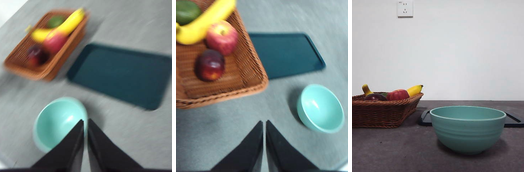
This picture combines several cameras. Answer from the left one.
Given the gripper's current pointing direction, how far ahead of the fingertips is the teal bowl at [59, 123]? 23.5 cm
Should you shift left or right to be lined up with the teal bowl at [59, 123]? Left
